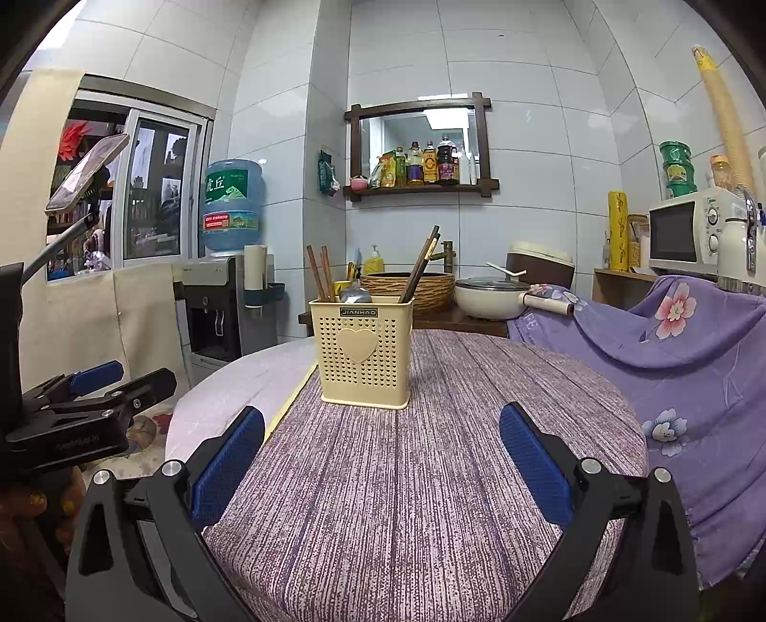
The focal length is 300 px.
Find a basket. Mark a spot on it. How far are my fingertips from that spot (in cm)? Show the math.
Where the fingertips would meet: pixel (385, 403), depth ≈ 12.9 cm
Basket: pixel (363, 342), depth ≈ 39.5 cm
Ahead = object depth - fingertip depth = 39.5 - 12.9 = 26.6 cm
Right of the fingertips ≈ -2.8 cm
Down from the fingertips ≈ -1.0 cm
Distance = √(ahead² + right² + down²) = √(26.6² + (-2.8)² + (-1.0)²) = 26.8 cm
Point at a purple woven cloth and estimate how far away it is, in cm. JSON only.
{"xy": [363, 515], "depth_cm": 21.6}
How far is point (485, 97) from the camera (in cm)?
110.4
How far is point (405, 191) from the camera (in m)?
1.316
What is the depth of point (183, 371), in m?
1.076
